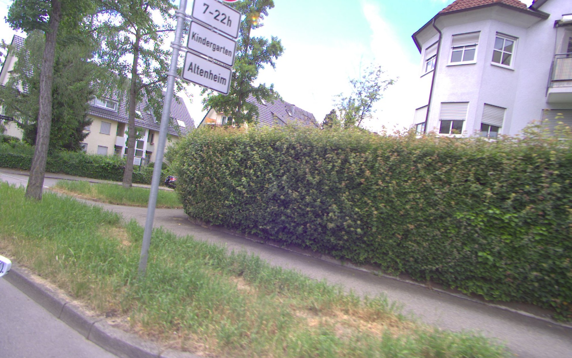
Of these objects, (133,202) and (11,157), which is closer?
(133,202)

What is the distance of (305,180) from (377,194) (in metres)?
1.46

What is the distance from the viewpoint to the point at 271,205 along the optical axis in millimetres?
6405

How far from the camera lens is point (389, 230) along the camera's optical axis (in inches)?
209

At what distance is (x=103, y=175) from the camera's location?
65.5ft

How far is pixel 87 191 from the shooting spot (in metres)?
10.8

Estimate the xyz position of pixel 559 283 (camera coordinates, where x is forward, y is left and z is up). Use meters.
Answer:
(4.11, -3.80, -1.29)

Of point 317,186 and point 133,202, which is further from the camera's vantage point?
point 133,202

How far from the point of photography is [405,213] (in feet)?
16.6

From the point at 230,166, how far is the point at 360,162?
3.17m

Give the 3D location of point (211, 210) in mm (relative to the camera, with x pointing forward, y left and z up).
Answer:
(7644, 1979, -582)

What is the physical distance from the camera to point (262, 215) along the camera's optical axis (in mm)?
6598

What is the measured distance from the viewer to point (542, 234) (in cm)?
412

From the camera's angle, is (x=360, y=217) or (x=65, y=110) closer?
(x=360, y=217)

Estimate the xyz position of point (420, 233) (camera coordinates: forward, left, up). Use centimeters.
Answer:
(503, -228, -76)

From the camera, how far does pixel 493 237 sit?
4.45 metres

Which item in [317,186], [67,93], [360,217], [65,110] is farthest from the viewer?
[65,110]

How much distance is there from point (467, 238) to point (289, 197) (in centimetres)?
326

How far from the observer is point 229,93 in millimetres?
3678

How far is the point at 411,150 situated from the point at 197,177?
5.33 meters

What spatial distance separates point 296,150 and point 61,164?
19.1m

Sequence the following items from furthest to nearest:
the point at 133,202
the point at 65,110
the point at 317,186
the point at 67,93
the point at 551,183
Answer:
the point at 65,110, the point at 67,93, the point at 133,202, the point at 317,186, the point at 551,183

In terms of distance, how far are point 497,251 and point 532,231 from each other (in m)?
0.52
